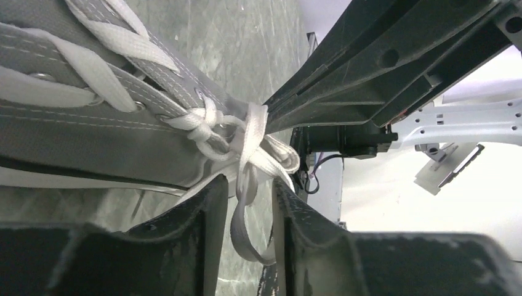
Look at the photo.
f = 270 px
Q1. Looking at this frame, should the TCP go left to align with the grey canvas sneaker?
A1. Yes.

